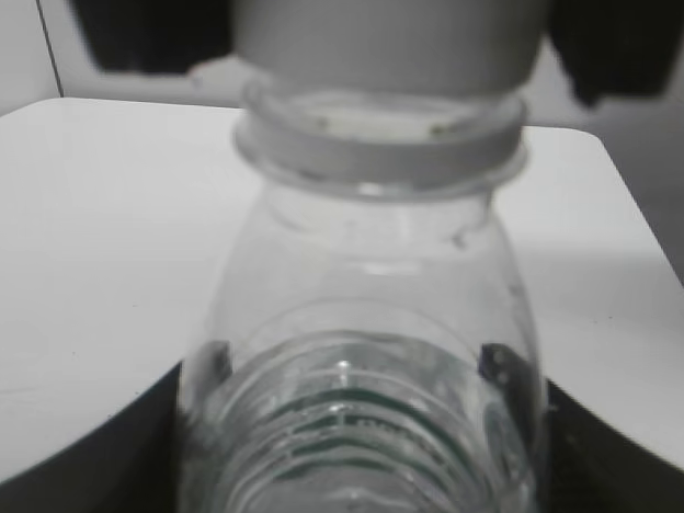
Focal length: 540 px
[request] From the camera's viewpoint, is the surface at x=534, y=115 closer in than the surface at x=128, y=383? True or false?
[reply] false
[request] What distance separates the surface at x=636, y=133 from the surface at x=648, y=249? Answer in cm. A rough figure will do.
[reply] about 21 cm
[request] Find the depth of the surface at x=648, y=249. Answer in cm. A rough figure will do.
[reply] about 31 cm
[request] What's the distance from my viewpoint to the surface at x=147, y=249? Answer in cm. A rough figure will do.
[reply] about 32 cm
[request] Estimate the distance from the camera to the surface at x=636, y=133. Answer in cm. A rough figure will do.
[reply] about 47 cm
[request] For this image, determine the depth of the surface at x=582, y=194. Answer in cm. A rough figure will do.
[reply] about 37 cm
